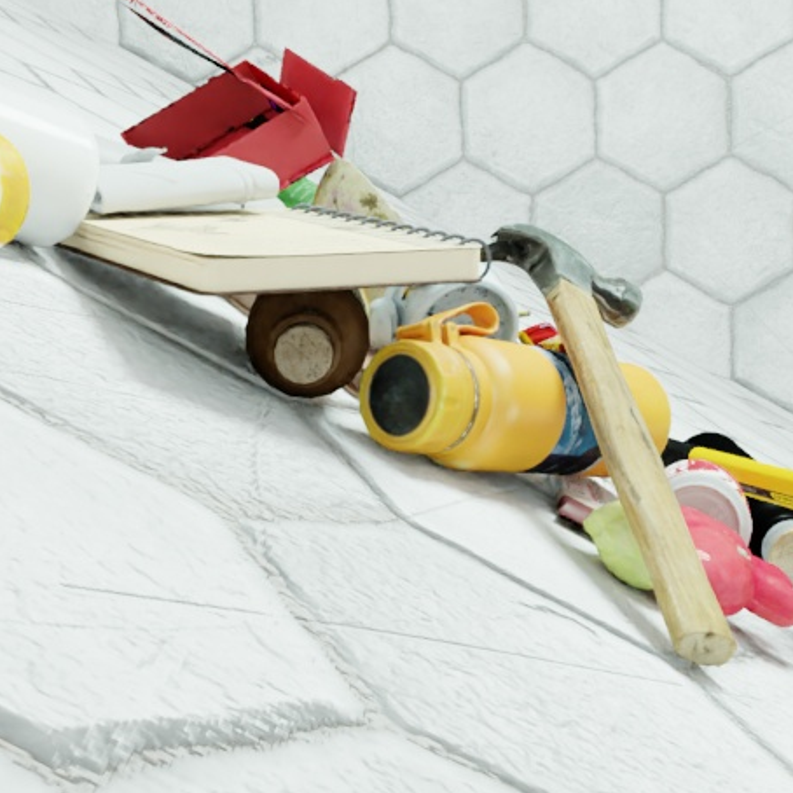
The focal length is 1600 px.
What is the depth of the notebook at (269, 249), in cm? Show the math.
Edge pixels: (92, 258), (476, 241)
True span across the line of sight ~ 20.8 cm
Apparent span = sqrt((476 - 92)**2 + (258 - 241)**2) = 384 px
Depth = focal length * true span / apparent span = 1600 * 20.8 / 384 = 86.7 cm
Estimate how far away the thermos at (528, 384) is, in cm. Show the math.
Edge pixels: (371, 355), (662, 445)
True span across the line of sight ~ 18.0 cm
Apparent span = sqrt((662 - 371)**2 + (445 - 355)**2) = 305 px
Depth = focal length * true span / apparent span = 1600 * 18.0 / 305 = 94.4 cm
